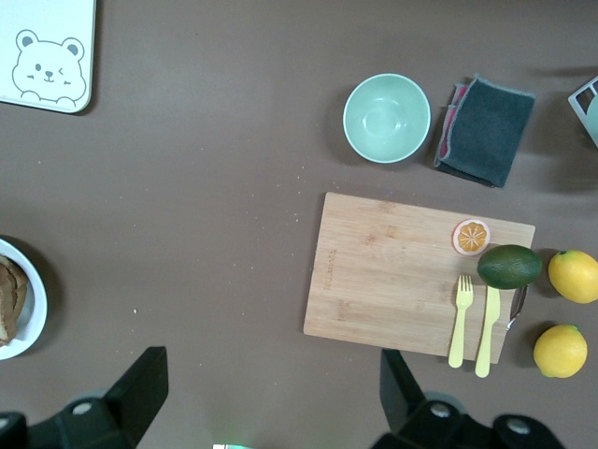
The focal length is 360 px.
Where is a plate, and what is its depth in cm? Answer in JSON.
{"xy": [32, 320], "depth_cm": 60.5}
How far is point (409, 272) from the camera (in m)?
0.574
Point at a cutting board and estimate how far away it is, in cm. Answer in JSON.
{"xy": [389, 266], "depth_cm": 57.4}
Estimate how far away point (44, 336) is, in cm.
63.9
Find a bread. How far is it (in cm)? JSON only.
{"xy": [13, 278], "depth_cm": 58.7}
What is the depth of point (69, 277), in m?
0.618
